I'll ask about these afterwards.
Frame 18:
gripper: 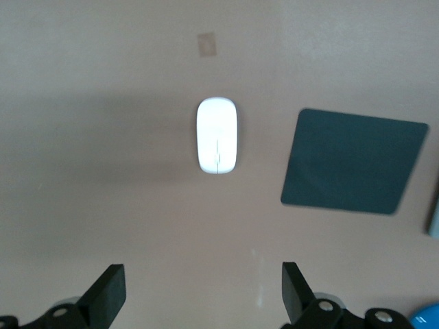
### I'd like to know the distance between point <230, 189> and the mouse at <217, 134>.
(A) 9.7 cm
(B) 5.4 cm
A

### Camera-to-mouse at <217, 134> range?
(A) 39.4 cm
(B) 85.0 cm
A

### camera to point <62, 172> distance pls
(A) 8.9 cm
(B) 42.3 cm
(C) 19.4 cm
B

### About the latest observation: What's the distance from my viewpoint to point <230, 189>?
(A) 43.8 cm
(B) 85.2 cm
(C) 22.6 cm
A

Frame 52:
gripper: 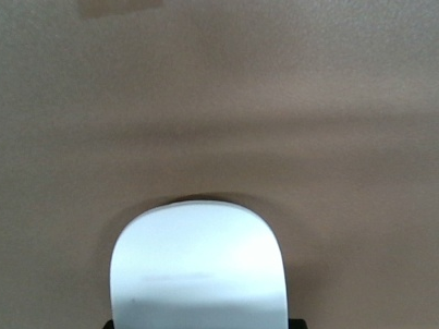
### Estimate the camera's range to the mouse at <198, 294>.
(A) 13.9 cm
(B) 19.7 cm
A

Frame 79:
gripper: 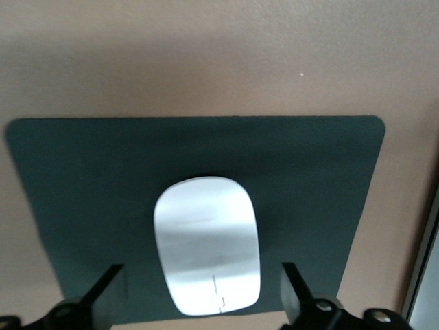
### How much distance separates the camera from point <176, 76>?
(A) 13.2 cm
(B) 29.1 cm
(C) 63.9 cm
A

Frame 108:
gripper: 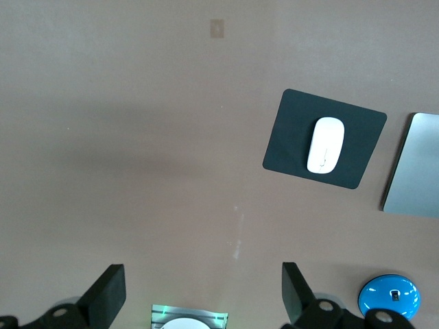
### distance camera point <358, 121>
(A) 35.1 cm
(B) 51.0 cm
B

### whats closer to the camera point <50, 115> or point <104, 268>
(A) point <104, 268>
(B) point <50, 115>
B

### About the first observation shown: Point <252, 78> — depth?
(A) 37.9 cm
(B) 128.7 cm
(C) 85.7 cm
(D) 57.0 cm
A

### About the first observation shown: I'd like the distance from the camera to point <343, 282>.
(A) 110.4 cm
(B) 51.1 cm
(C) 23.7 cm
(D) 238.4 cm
B

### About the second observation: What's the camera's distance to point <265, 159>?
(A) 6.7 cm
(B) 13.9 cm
B

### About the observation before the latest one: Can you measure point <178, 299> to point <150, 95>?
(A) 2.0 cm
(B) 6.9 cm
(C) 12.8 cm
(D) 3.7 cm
C

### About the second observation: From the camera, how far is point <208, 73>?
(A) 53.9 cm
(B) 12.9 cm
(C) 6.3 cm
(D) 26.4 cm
B

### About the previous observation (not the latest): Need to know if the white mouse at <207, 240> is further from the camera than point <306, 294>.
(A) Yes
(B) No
A

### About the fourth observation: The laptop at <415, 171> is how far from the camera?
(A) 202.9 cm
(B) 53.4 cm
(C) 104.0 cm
B

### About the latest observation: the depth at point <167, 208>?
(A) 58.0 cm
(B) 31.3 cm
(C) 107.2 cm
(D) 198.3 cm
A

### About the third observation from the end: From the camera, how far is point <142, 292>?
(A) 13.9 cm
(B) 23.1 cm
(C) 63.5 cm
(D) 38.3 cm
A

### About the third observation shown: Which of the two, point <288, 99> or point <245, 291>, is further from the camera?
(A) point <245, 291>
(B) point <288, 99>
A

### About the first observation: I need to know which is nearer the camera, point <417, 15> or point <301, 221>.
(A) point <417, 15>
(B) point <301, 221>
A

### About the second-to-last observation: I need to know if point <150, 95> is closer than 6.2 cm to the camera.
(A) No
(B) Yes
A

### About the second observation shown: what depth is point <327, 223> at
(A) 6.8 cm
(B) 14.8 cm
B

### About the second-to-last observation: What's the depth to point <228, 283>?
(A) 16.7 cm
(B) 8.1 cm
A

